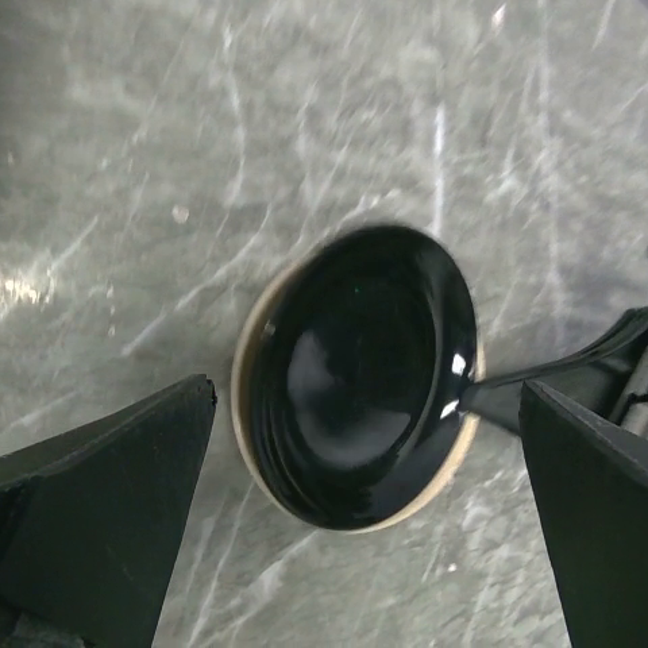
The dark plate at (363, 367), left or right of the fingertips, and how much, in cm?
left 0.7
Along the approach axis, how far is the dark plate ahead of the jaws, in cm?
7.5
